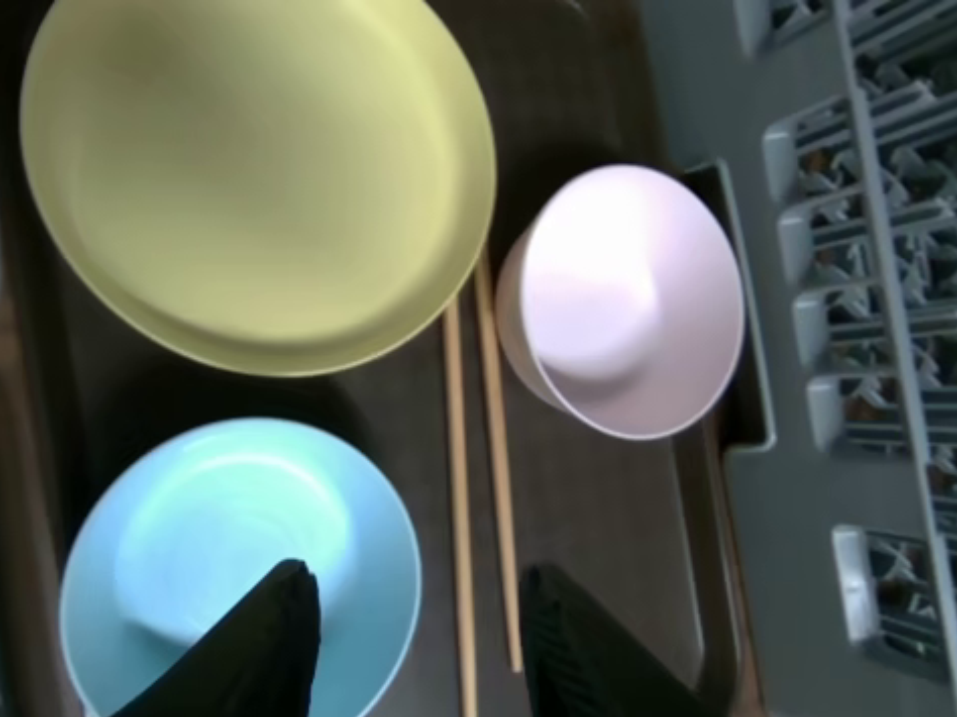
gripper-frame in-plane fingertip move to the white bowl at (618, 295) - right by 4.1 inches, then down by 1.7 inches
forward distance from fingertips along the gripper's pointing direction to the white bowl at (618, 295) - 9.6 inches
